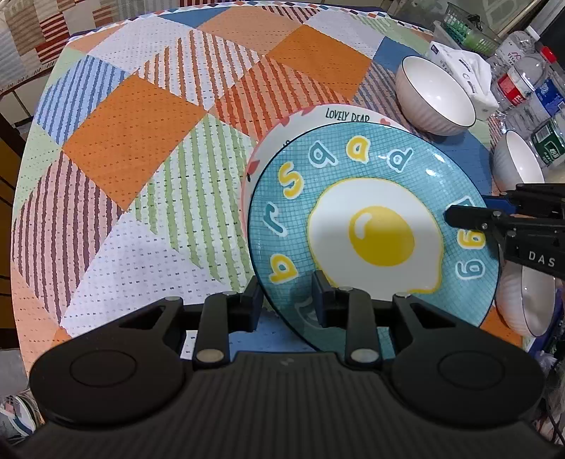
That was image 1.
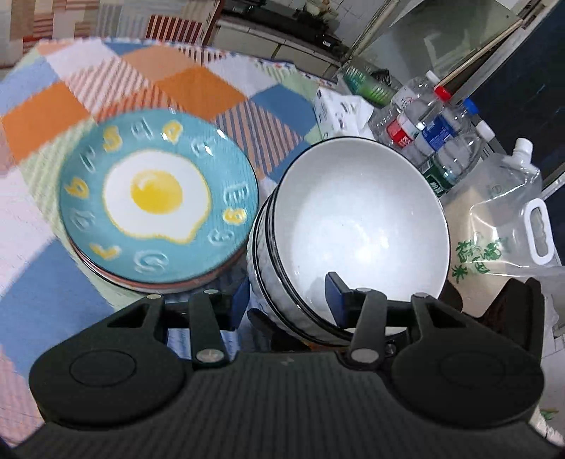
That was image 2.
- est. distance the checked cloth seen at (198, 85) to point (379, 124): 14.7 inches
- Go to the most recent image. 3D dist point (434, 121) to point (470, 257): 9.5 inches
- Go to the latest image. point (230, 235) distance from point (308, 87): 18.1 inches
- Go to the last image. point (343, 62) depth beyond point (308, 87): 24.1 inches
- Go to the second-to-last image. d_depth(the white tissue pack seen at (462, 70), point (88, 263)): 5.3 inches
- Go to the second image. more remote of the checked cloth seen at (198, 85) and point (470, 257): the checked cloth seen at (198, 85)
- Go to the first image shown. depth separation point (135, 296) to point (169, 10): 4.9 inches
